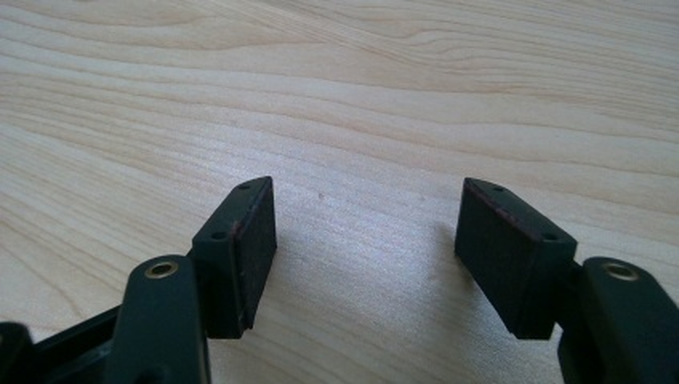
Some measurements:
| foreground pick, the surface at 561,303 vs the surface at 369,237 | surface at 561,303 |
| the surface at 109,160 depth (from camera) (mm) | 128 |
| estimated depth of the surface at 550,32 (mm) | 161 |
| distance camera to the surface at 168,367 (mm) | 45 |
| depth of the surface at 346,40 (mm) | 157 |
